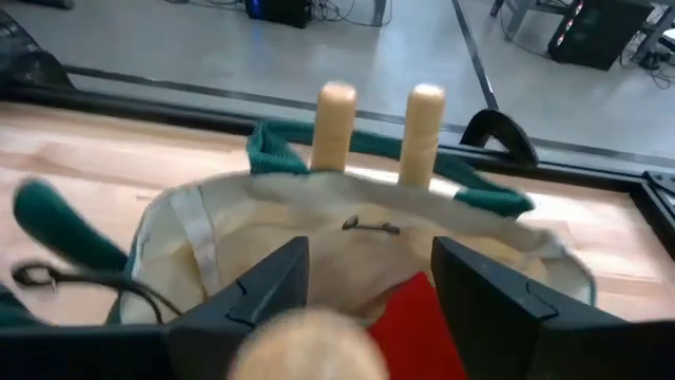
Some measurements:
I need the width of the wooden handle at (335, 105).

~1.6 cm

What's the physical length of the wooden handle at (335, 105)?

~3.9 cm

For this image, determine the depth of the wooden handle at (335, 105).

~14.2 cm

